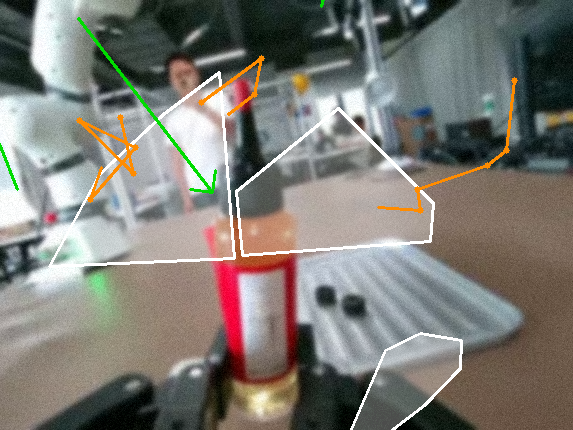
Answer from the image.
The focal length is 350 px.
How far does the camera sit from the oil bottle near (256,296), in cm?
11.8
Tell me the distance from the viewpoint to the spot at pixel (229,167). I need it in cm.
11.3
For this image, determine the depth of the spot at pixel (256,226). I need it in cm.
11.3
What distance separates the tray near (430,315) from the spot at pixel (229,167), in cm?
24.5
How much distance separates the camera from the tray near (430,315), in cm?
28.9
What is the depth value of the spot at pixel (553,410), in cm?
18.5
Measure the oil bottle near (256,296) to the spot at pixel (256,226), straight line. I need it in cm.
2.4
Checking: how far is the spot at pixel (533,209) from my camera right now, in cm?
50.0
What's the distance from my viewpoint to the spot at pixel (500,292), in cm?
30.6
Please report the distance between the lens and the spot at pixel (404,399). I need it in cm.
9.3
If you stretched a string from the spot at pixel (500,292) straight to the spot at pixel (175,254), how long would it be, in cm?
61.4
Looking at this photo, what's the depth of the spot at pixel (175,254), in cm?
74.3
